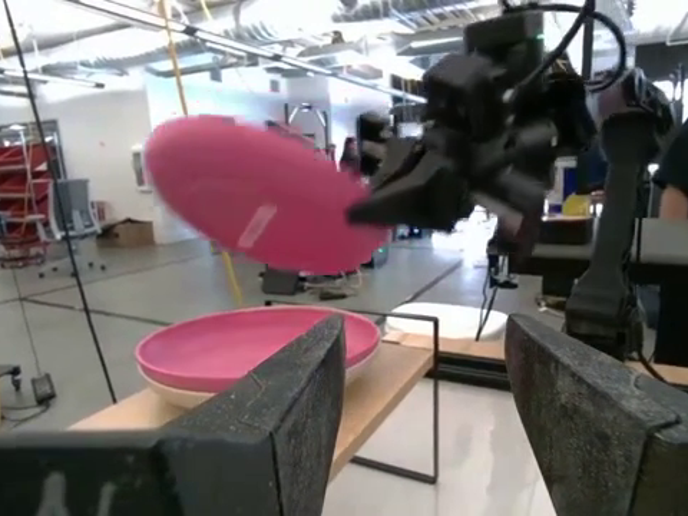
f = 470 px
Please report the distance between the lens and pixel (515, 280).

about 104.0 centimeters

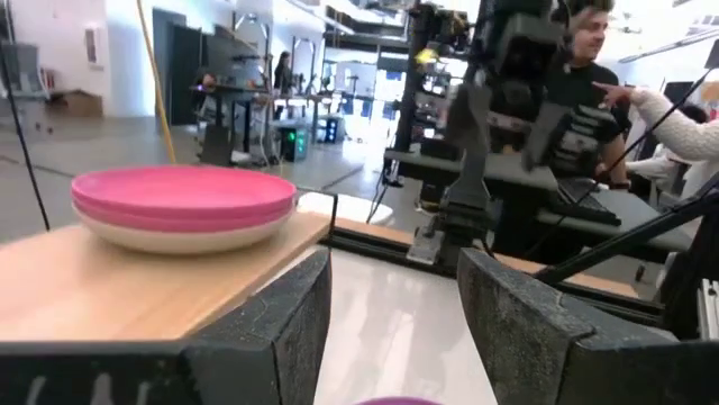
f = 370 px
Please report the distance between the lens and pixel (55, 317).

about 22.6 centimeters

